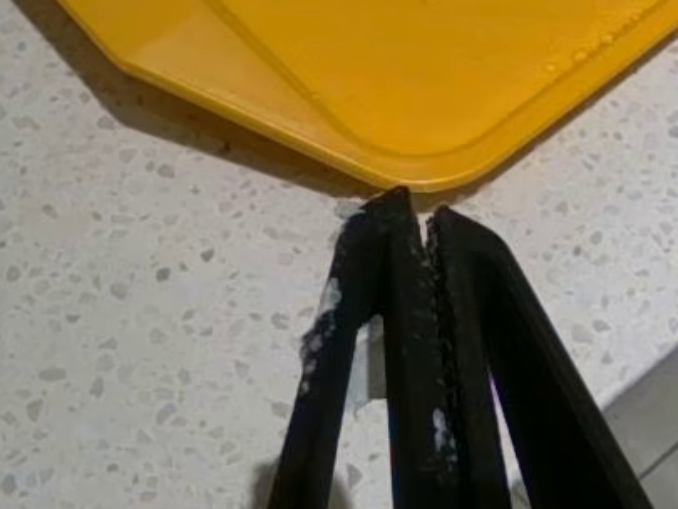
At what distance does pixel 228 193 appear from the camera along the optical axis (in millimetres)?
262

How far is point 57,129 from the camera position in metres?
0.270

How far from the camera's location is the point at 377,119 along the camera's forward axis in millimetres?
268

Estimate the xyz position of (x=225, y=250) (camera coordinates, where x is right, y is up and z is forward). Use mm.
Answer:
(-26, 1, 255)

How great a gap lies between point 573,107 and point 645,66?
3.2 centimetres

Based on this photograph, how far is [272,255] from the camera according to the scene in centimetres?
25.5

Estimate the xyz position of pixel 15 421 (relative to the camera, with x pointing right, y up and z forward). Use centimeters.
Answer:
(-7.0, -3.6, 23.7)

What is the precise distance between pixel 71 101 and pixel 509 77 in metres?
0.110

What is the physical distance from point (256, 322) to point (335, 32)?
8.1cm

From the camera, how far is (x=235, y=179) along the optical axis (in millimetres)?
264

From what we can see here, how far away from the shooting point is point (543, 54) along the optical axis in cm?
27.7

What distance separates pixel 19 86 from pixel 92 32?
0.131 ft

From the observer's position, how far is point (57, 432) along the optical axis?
0.236 metres

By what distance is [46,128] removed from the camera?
0.270 meters

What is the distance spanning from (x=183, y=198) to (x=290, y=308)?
39mm

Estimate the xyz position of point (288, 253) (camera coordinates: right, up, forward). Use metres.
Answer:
(-0.012, 0.000, 0.255)

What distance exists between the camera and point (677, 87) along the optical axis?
27.5 centimetres
